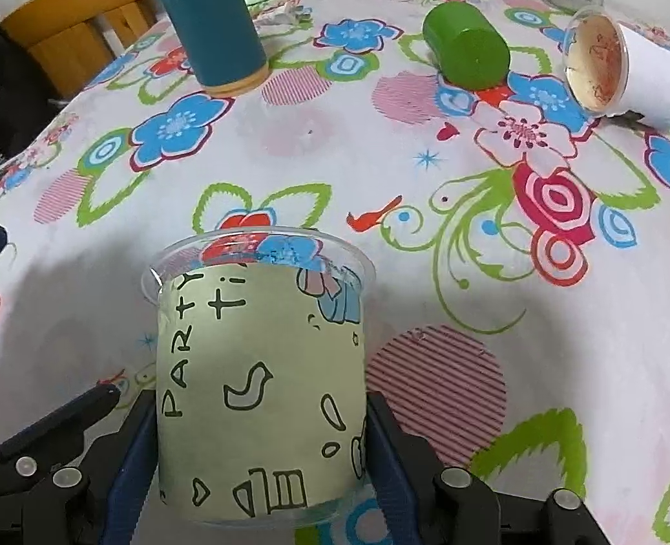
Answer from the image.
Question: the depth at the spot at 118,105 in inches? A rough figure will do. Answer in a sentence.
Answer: The spot at 118,105 sits about 13 inches away.

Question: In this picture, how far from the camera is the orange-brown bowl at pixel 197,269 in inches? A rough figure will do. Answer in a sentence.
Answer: I can't see the orange-brown bowl here.

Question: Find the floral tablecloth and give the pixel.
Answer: 490,271

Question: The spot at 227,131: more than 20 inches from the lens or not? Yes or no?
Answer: no

